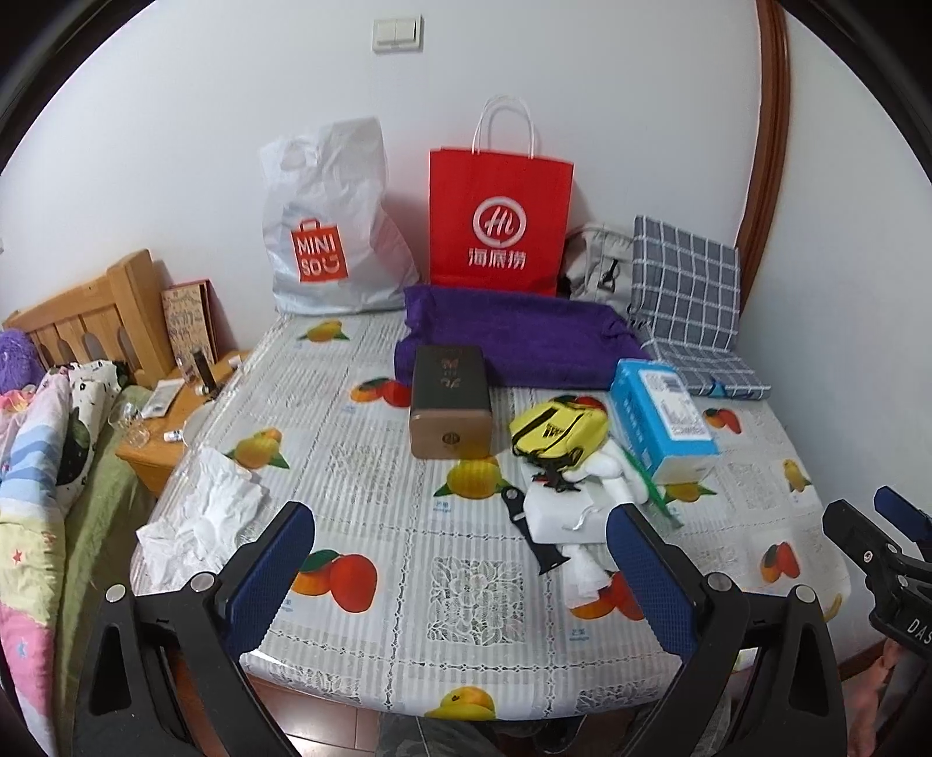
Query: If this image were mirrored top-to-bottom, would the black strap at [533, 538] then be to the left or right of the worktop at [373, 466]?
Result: right
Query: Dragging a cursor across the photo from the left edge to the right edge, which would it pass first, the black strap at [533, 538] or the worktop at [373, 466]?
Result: the worktop
